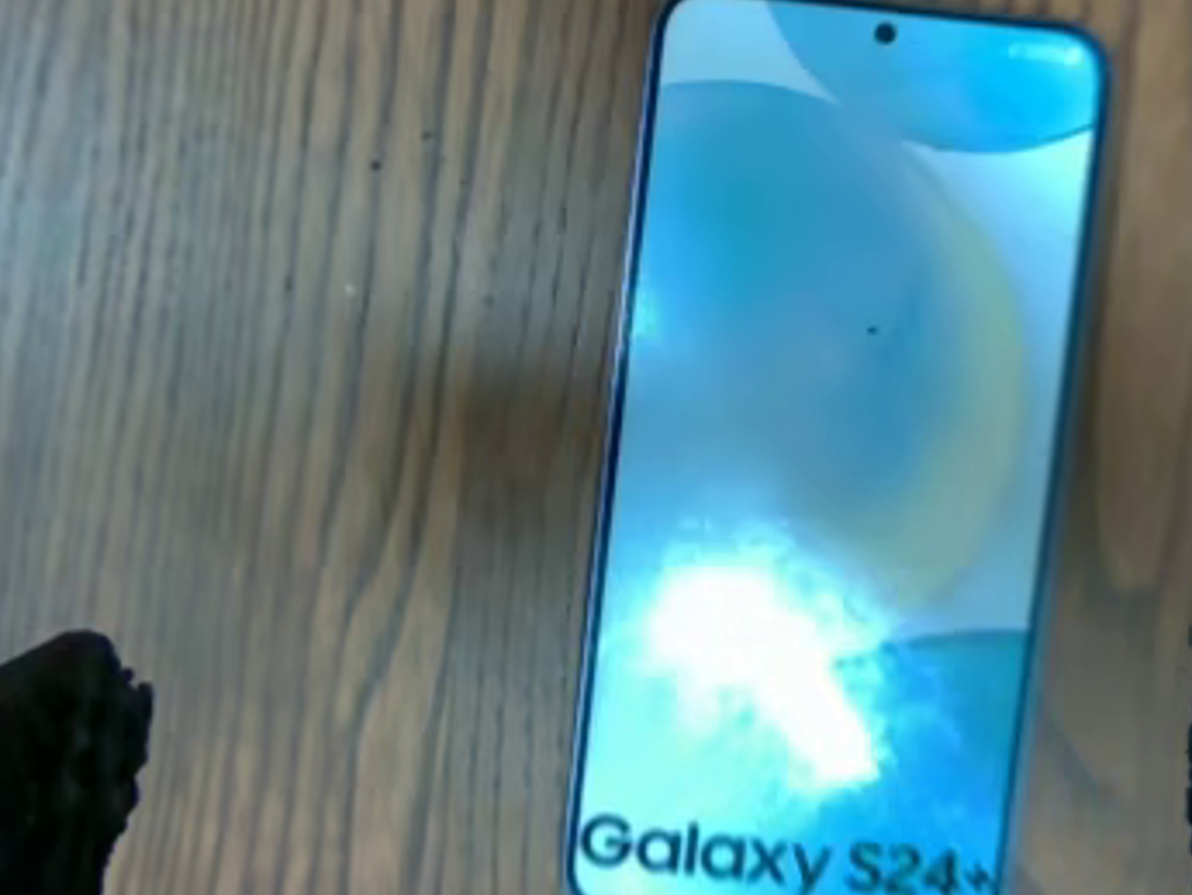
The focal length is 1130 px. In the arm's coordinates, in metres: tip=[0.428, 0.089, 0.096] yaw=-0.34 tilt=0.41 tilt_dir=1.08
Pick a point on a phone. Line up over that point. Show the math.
Phone: at (851, 326)
Where the gripper would land: (638, 483)
Offset right in the picture: about 0.034 m
Offset up in the picture: about 0.026 m
Picture right, in the arm's axes = (cos(yaw), sin(yaw)) = (cos(-0.34), sin(-0.34)) = (0.943, -0.333)
Picture up, in the arm's axes = (-sin(yaw), cos(yaw)) = (0.333, 0.943)
Move = offset right * picture right + offset up * picture up = 0.034 * (0.943, -0.333) + 0.026 * (0.333, 0.943) = (0.041, 0.013) m
New position = tip + move = (0.428, 0.089) + (0.041, 0.013) = (0.469, 0.102) m
Distance to move = sqrt(0.041^2 + 0.013^2) = 0.043 m
Lined up to begin with (within 0.02 m)? 0.043 >= 0.02, so no
